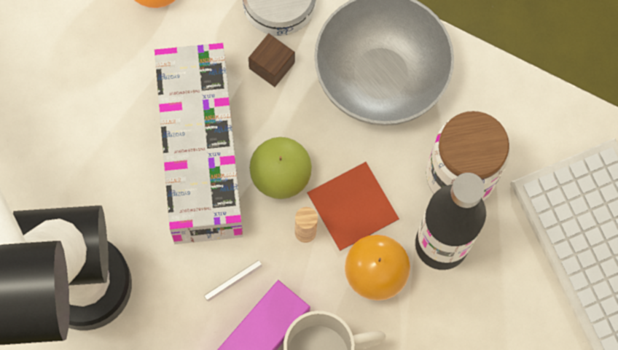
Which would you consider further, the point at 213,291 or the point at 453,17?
the point at 453,17

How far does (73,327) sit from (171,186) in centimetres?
18.5

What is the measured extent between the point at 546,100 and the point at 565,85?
29 mm

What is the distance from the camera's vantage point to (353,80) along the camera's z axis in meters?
1.599

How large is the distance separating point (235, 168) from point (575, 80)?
3.484ft

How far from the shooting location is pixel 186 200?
148.8 centimetres

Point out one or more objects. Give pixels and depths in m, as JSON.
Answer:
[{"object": "tile", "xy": [353, 205], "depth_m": 1.559}, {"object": "mug", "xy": [327, 334], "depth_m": 1.518}]

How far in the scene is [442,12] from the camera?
243.3 centimetres

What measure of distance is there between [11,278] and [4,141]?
581mm

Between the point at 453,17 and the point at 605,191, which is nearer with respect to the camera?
the point at 605,191

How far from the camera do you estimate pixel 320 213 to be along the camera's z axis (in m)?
1.556

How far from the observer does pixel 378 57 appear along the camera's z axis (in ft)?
5.274

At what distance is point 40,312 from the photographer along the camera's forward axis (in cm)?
102.0

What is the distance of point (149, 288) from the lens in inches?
60.33

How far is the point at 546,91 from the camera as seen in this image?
160.4cm

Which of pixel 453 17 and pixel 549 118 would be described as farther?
pixel 453 17

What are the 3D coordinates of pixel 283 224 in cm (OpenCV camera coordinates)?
(-2.9, 5.5, 155.5)

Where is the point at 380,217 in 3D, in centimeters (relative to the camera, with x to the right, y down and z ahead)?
(7.9, 4.7, 155.6)
